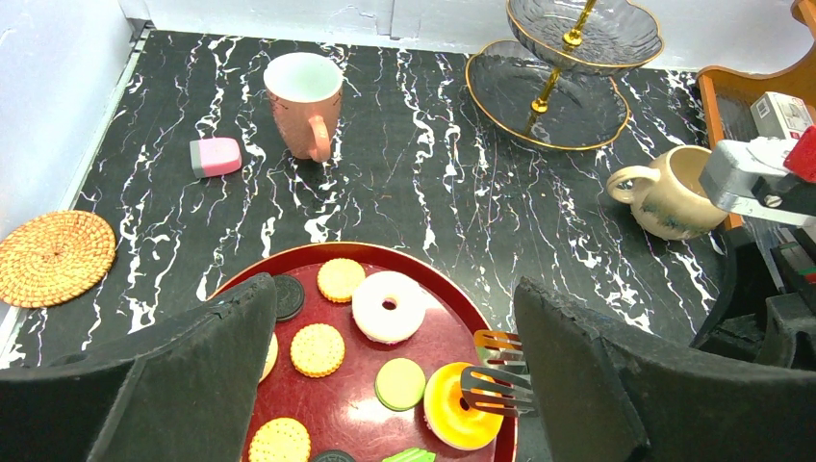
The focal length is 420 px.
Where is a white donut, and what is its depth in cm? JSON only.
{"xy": [389, 289], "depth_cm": 39.9}
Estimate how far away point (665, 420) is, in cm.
6.5
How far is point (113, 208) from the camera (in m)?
0.441
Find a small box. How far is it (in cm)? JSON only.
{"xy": [783, 120], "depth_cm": 59.9}
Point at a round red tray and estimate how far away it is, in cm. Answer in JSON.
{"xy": [332, 403], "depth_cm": 36.3}
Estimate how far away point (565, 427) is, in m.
0.104
